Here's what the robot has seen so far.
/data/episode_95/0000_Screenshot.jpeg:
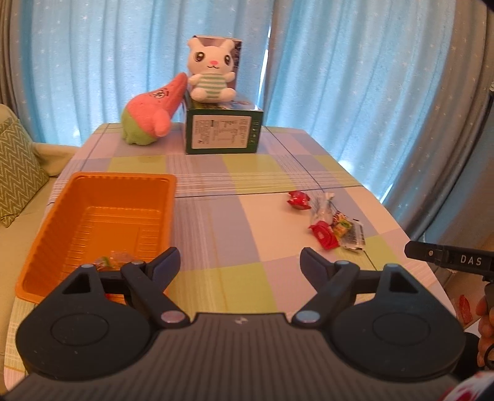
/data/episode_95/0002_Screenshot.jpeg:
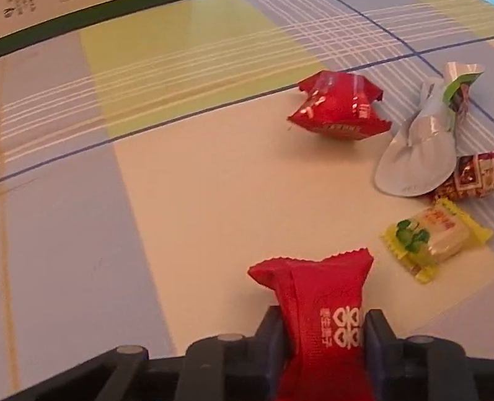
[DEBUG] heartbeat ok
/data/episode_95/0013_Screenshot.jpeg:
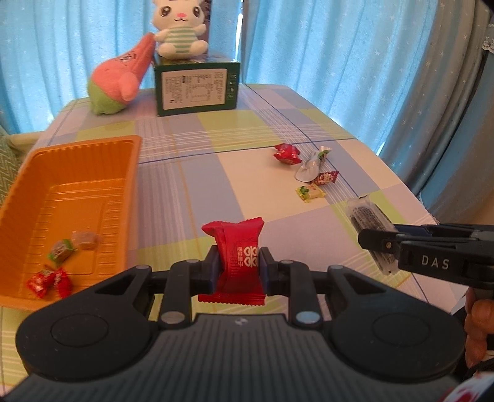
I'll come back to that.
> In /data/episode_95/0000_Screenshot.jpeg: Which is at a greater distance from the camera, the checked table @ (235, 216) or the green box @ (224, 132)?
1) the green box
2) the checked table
1
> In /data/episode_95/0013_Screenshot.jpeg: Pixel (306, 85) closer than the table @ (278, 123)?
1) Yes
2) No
2
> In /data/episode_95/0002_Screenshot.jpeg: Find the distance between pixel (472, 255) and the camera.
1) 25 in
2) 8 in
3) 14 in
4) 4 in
2
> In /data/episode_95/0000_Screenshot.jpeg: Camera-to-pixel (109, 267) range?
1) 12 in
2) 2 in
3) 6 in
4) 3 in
1
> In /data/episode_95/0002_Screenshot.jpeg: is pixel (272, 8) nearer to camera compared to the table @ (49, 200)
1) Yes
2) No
2
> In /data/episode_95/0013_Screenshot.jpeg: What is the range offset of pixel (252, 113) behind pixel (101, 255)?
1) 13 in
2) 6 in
1
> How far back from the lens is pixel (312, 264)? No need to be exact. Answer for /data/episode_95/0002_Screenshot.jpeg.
6 in
